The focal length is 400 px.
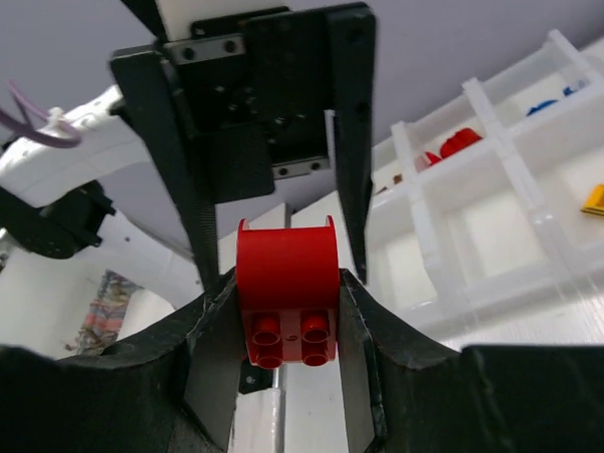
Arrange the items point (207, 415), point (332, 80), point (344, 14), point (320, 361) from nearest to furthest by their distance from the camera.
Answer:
point (207, 415)
point (320, 361)
point (344, 14)
point (332, 80)

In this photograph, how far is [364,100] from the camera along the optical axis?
0.18 metres

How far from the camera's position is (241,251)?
0.12 meters

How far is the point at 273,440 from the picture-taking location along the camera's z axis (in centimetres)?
55.8

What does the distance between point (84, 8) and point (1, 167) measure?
33.3cm

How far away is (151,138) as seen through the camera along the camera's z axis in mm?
184

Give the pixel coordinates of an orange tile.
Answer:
[603,199]

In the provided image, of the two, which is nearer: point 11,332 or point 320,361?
point 320,361

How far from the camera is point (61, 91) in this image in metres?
0.67

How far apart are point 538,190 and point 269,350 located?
1.275 ft

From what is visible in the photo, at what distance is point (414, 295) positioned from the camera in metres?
0.54

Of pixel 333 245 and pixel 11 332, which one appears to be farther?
pixel 11 332

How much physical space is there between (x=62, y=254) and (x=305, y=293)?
43.4cm

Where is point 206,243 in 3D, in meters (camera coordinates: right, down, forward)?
(-0.046, 0.008, 0.192)

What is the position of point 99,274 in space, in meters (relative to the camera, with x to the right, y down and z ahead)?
(-1.274, 0.299, 2.474)

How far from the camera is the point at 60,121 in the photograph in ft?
1.10

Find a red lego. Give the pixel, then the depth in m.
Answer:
(287,273), 0.123 m

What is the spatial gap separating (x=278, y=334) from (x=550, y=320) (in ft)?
1.31

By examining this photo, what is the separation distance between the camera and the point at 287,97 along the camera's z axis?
20.2 centimetres
